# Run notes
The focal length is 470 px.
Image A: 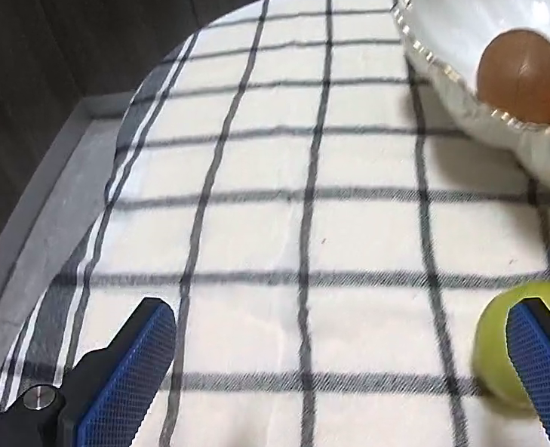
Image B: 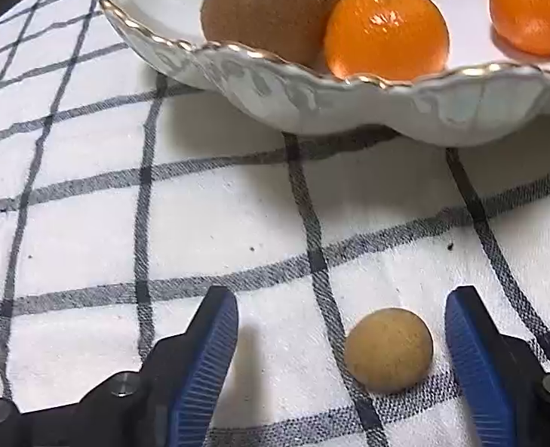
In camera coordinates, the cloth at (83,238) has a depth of 17.3 cm.
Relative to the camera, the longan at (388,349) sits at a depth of 11.3 cm.
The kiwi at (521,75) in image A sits 21.1 cm from the camera.
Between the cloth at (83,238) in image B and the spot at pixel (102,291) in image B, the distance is 2.7 cm.
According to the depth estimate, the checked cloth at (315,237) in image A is 23.5 cm from the camera.
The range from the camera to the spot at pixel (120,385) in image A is 8.6 cm.
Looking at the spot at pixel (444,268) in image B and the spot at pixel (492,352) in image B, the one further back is the spot at pixel (444,268) in image B.
